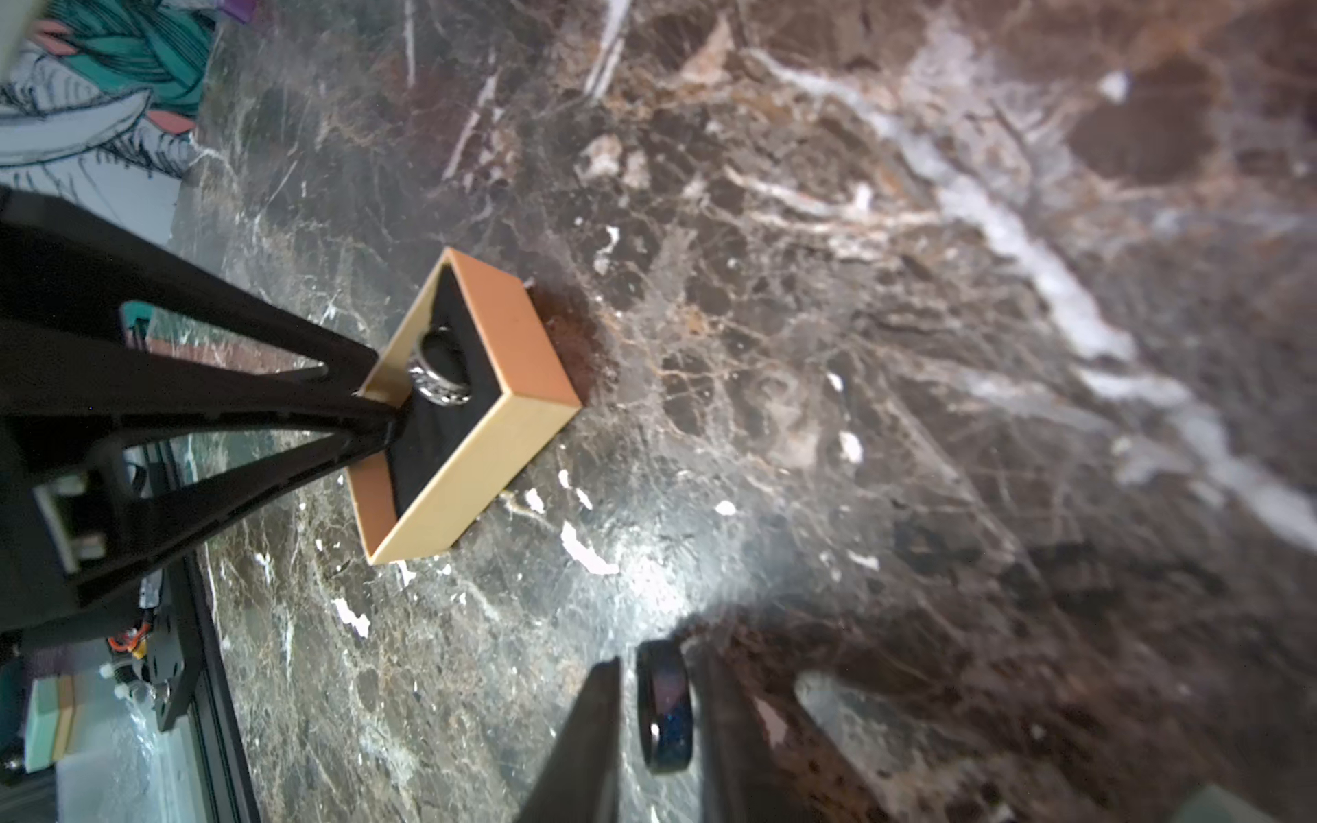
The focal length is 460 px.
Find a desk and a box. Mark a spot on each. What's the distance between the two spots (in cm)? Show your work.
Desk: pixel (854, 356), depth ≈ 8.8 cm
Box: pixel (470, 476), depth ≈ 12.4 cm
Gap in the image plane ≈ 9.1 cm
Depth gap = 12.4 - 8.8 = 3.6 cm
Total distance = √(gap in the image plane² + depth gap²) = √(9.1² + 3.6²) = 9.8 cm
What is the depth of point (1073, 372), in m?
0.070
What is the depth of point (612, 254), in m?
0.124
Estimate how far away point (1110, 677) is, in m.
0.066
